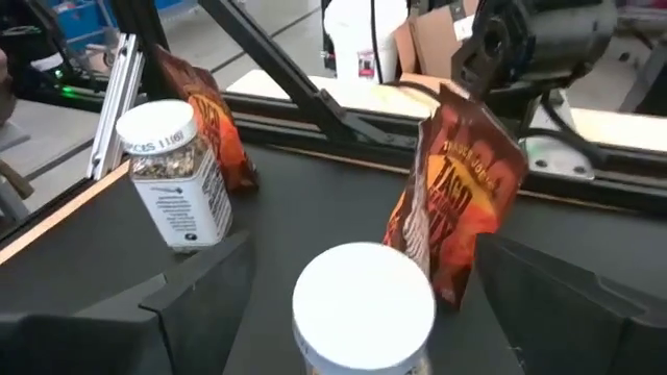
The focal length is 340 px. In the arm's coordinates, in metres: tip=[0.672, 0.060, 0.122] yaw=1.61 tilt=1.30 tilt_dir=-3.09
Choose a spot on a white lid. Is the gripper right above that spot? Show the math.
White lid: pixel (363, 295)
Where the gripper would land: (366, 265)
Offset right in the picture: about -0.001 m
Offset up in the picture: about -0.011 m
Picture right, in the arm's axes = (cos(yaw), sin(yaw)) = (cos(1.61), sin(1.61)) = (-0.039, 0.999)
Picture up, in the arm's axes = (-sin(yaw), cos(yaw)) = (-0.999, -0.039)
Move = offset right * picture right + offset up * picture up = -0.001 * (-0.039, 0.999) + (-0.011) * (-0.999, -0.039) = (0.011, -0.001) m
Target = tip + move = (0.672, 0.060) + (0.011, -0.001) = (0.683, 0.059) m
Length of the move = sqrt(0.011^2 + (-0.001)^2) = 0.011 m
Lined up (within 0.02 m)? 0.011 < 0.02, so yes
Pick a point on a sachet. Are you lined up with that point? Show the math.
Sachet: pixel (458, 208)
Where the gripper would land: (366, 265)
Offset right in the picture: about 0.056 m
Offset up in the picture: about 0.066 m
Picture right, in the arm's axes = (cos(yaw), sin(yaw)) = (cos(1.61), sin(1.61)) = (-0.039, 0.999)
Picture up, in the arm's axes = (-sin(yaw), cos(yaw)) = (-0.999, -0.039)
Move = offset right * picture right + offset up * picture up = 0.056 * (-0.039, 0.999) + 0.066 * (-0.999, -0.039) = (-0.068, 0.053) m
Target = tip + move = (0.672, 0.060) + (-0.068, 0.053) = (0.604, 0.113) m
Length of the move = sqrt((-0.068)^2 + 0.053^2) = 0.086 m
Lined up (within 0.02 m)? 0.086 >= 0.02, so no
